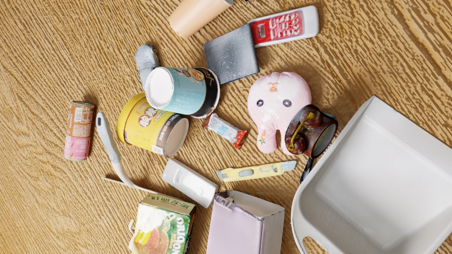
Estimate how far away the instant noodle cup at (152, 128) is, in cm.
69.5
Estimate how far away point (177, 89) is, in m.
0.59
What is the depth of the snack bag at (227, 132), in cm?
67.0
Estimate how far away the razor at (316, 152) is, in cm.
59.8
